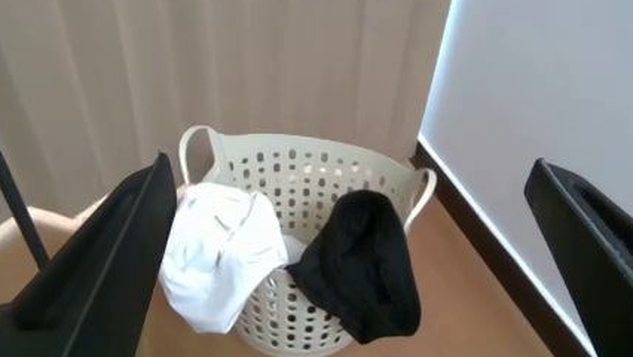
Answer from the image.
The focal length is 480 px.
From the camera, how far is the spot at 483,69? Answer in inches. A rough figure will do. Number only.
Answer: 46
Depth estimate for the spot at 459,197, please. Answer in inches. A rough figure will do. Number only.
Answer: 51
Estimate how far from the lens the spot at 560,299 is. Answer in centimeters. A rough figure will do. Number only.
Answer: 100
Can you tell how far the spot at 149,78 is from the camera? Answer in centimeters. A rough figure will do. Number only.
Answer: 111
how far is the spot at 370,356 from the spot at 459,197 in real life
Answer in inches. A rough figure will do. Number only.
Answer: 21
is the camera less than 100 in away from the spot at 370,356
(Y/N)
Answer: Y
